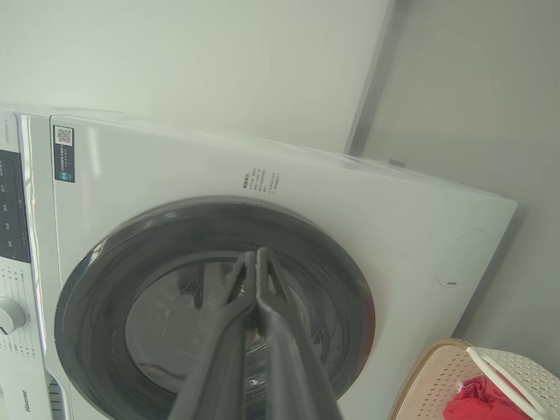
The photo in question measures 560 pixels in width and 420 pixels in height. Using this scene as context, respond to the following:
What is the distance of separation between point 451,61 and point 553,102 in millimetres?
267

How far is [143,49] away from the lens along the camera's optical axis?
2.487ft

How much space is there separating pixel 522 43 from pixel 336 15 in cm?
48.8

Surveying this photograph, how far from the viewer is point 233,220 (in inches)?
13.60

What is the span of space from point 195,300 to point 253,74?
656mm

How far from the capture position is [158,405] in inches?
16.99

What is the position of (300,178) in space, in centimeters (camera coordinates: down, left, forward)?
(-4.1, -2.6, 38.3)

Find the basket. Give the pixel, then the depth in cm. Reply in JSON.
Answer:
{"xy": [435, 379], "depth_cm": 48.1}

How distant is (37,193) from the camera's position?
1.099ft

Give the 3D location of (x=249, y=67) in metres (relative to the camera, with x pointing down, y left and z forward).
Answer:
(-0.398, 0.086, 0.830)

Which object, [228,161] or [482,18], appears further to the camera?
[482,18]

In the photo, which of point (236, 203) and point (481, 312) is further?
point (481, 312)

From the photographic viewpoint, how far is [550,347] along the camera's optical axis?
43.7cm

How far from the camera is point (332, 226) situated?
418 millimetres

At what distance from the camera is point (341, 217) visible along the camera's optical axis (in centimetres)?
41.8

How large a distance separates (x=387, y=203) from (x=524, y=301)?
0.293m

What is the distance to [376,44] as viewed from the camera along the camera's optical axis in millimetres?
892
